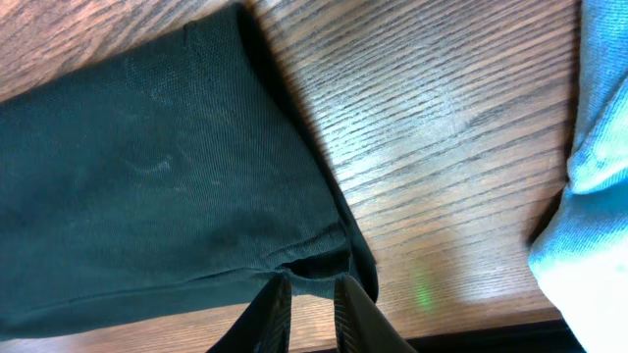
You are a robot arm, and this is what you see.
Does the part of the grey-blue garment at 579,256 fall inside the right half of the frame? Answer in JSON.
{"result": "yes"}
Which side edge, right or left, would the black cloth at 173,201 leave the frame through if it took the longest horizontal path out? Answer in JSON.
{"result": "right"}
